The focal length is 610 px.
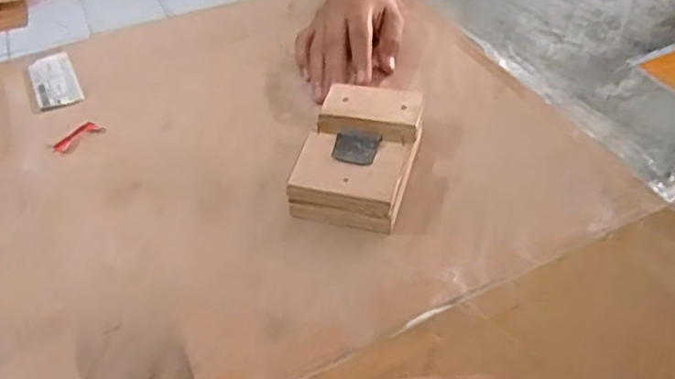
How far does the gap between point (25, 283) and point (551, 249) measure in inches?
14.14

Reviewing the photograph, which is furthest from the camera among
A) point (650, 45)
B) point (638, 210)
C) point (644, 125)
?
point (650, 45)

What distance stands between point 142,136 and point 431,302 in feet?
0.967

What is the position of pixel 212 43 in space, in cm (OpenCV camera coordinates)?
(-13.1, -15.4, 64.1)

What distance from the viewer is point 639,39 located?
24.36 inches

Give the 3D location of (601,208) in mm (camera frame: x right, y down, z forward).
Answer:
(194, 14, 440)

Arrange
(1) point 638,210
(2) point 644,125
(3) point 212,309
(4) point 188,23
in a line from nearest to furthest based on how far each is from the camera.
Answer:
(3) point 212,309 → (1) point 638,210 → (2) point 644,125 → (4) point 188,23

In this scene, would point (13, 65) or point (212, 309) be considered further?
point (13, 65)

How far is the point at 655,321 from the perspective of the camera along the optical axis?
1.233 feet

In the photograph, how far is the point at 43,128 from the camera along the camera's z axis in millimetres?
553

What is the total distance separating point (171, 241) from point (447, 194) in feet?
0.673

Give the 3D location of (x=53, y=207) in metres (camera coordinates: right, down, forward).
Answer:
(-0.216, 0.013, 0.472)

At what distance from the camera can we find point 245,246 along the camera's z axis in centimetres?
43.2

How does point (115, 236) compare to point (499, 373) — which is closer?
point (499, 373)

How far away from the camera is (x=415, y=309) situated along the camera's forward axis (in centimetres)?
38.8

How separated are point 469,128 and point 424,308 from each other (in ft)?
0.604

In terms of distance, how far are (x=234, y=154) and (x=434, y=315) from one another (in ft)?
0.730

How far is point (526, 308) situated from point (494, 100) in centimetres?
22.2

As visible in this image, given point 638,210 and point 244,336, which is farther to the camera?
point 638,210

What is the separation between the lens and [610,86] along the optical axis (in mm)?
562

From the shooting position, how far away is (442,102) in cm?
54.0

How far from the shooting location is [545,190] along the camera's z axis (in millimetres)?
453

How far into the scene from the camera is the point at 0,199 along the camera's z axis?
0.484 m
